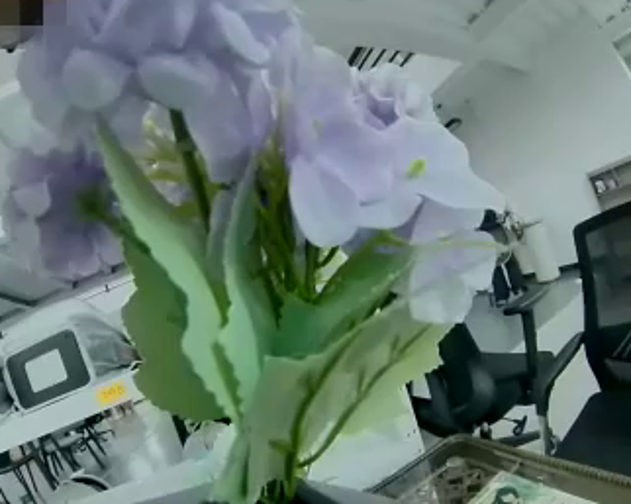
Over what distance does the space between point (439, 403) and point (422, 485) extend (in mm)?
639

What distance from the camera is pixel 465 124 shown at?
10.833 ft

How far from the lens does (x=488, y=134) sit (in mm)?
3125

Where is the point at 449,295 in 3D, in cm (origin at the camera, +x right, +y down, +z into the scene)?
(4.3, 1.2, 9.1)

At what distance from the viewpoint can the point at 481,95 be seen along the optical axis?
10.093ft

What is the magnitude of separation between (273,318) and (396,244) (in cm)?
4.2

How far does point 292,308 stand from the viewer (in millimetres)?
82

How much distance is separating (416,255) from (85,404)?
561 mm

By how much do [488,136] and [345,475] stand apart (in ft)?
11.94

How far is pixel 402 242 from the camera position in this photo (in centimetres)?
8.8

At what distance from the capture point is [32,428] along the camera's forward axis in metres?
0.30

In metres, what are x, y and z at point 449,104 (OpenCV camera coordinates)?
(1.546, -1.755, 3.386)

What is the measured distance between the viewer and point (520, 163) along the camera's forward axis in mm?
2924

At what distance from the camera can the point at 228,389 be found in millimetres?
70

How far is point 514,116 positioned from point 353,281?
147.48 inches

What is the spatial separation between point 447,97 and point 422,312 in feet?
12.37

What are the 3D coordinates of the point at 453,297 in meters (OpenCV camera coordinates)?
(0.044, 0.013, 0.091)

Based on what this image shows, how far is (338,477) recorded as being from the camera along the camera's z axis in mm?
543
